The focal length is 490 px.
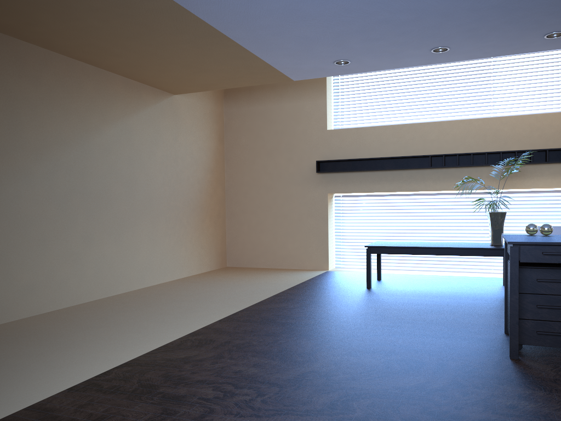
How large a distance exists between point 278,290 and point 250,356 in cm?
301

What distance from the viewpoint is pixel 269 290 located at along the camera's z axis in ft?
22.3

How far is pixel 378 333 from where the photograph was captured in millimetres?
4451

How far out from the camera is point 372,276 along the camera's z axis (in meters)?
7.98

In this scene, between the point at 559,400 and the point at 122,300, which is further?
the point at 122,300

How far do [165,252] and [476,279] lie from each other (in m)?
4.89

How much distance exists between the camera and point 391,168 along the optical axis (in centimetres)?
830

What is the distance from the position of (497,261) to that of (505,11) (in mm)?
4568

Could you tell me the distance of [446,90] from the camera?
8290 mm

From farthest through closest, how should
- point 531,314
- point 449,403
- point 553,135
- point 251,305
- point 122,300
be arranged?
point 553,135
point 122,300
point 251,305
point 531,314
point 449,403

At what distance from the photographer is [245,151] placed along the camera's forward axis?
937cm

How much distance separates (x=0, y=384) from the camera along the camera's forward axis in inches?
130

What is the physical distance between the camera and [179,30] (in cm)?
508

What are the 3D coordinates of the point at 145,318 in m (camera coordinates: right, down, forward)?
(-1.44, 1.02, 5.19)

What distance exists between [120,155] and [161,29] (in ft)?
7.38

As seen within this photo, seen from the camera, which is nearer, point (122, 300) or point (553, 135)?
point (122, 300)

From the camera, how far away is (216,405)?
289 centimetres

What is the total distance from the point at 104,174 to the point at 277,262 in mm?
3831

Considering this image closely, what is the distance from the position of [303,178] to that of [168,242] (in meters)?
2.74

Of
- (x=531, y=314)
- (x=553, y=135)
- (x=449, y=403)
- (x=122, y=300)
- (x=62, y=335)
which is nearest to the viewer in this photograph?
(x=449, y=403)

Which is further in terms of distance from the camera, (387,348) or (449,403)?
(387,348)

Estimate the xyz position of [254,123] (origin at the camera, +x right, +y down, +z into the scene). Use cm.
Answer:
(-50, -191, 927)

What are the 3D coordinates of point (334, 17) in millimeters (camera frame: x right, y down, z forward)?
(530, -2022, 4769)
